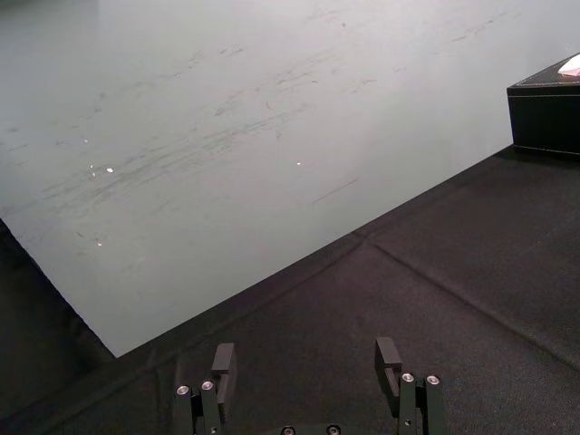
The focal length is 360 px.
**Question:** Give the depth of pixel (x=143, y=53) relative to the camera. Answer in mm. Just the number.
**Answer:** 582

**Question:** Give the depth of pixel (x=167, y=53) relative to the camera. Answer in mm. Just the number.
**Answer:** 589

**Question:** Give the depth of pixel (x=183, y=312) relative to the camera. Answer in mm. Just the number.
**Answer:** 725

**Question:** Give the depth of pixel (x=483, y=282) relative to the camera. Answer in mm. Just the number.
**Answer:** 362

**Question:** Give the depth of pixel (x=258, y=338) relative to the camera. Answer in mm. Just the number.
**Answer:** 454

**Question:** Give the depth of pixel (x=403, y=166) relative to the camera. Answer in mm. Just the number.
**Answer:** 784

